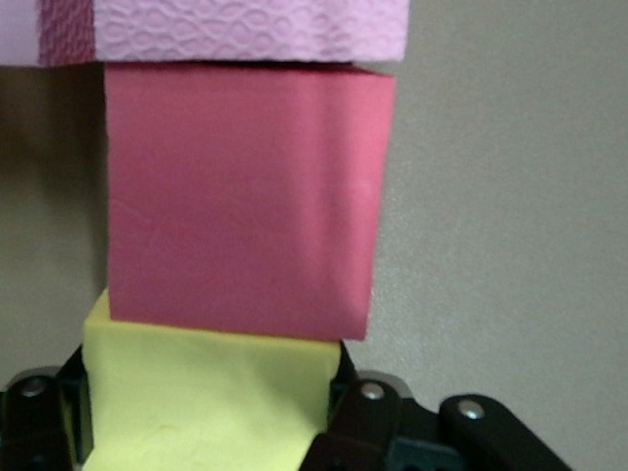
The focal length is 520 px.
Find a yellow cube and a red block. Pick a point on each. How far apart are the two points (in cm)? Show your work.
Yellow cube: pixel (207, 404), depth: about 12.1 cm
Red block: pixel (240, 196), depth: about 10.9 cm
Gap in the image plane: about 5.0 cm
Depth gap = 12.1 - 10.9 = 1.2 cm
Total distance = sqrt(gap in the image plane^2 + depth gap^2) = sqrt(5.0^2 + 1.2^2) = 5.1 cm
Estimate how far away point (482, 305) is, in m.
0.18
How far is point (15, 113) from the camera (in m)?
0.17
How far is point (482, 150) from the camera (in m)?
0.17
